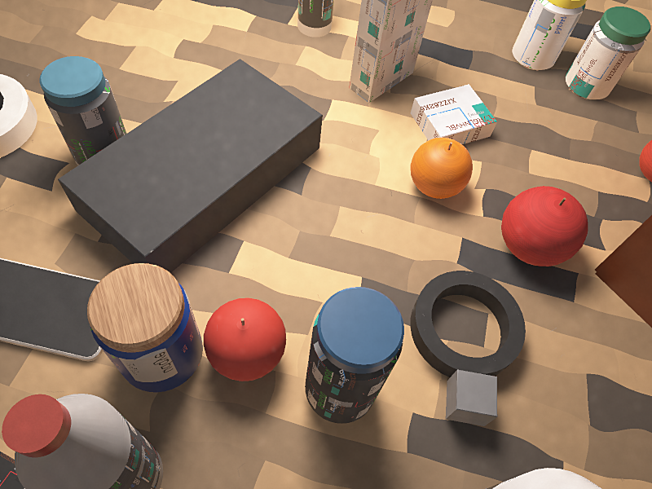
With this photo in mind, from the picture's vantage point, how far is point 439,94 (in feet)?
2.205

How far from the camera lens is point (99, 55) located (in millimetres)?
701

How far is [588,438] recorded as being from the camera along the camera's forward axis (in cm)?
49.1

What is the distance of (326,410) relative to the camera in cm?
45.2

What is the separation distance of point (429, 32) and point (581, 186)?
313 millimetres

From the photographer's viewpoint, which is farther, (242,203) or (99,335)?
(242,203)

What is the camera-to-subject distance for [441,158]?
573mm

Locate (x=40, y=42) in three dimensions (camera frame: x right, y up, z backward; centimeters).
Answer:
(-37.5, 26.5, -70.6)

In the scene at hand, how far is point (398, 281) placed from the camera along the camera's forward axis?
0.561 metres

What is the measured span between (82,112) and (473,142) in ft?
1.461

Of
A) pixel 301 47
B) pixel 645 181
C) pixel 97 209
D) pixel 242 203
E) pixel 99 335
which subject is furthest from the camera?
pixel 301 47

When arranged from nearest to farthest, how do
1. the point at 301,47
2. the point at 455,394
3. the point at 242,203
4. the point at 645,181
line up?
the point at 455,394, the point at 242,203, the point at 645,181, the point at 301,47

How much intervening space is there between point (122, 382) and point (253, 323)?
5.48 inches

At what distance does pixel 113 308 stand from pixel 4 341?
170 millimetres

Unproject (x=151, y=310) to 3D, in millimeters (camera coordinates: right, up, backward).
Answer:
(-131, -49, -404)

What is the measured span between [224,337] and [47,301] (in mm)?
193

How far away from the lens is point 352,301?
37.7 cm

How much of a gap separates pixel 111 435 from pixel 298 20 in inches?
23.93

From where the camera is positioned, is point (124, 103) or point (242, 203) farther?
point (124, 103)

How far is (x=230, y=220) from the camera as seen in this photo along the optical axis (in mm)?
578

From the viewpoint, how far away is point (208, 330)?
461 millimetres

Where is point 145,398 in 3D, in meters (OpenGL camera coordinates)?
(-0.161, -0.137, -0.480)

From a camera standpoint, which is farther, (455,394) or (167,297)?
(455,394)
